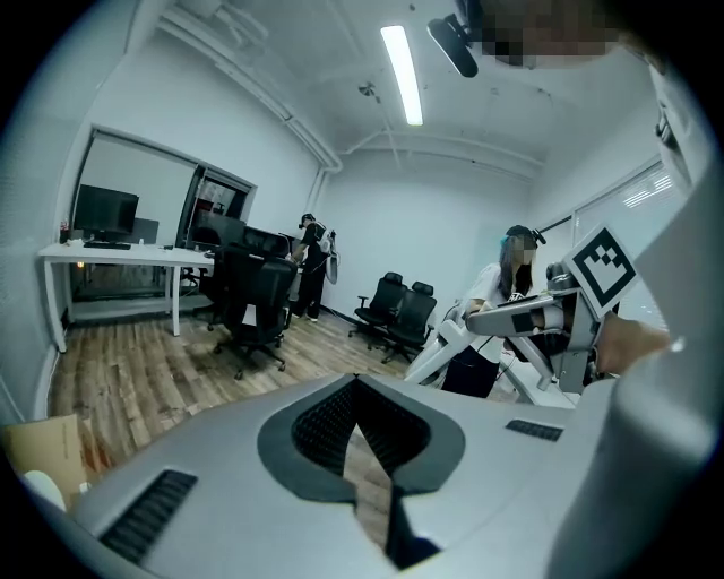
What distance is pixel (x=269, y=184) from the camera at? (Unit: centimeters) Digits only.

215.8

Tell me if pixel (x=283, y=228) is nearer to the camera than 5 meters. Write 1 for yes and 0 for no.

1

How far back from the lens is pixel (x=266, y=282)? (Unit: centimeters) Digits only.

104.6

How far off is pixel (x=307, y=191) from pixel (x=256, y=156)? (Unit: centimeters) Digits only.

118.1

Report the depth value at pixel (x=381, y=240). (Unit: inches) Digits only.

113.6

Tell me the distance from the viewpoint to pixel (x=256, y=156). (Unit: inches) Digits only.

69.8

